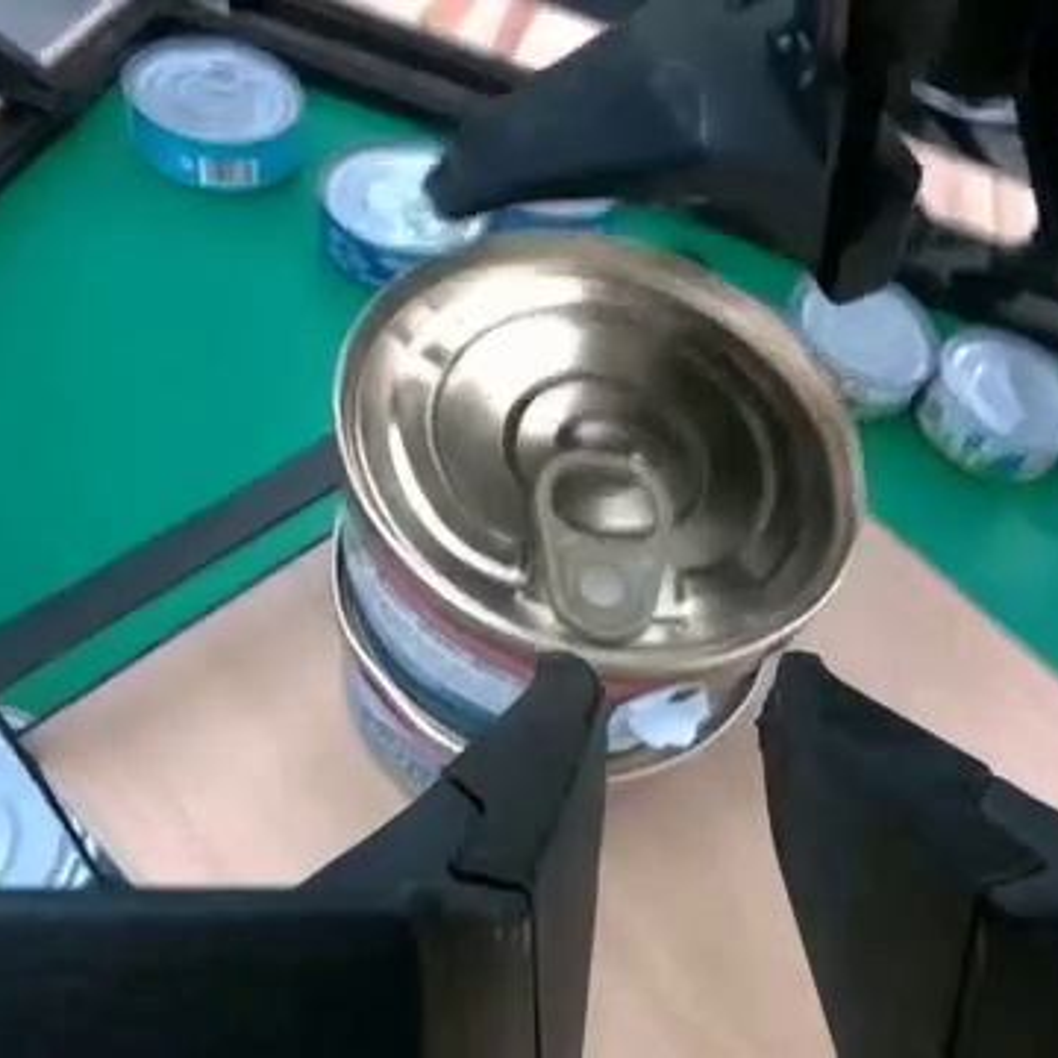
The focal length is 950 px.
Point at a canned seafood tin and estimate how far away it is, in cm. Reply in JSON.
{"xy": [213, 92], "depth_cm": 48.5}
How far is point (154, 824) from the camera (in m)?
0.18
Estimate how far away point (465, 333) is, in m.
0.15
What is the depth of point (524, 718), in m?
0.09
